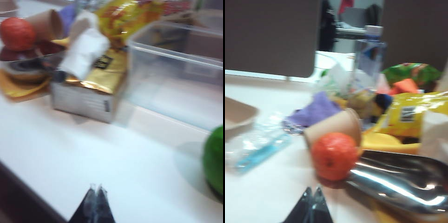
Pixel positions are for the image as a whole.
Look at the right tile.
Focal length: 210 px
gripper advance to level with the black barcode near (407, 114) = 30 centimeters
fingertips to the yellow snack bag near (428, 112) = 34 centimeters
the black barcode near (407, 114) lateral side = right
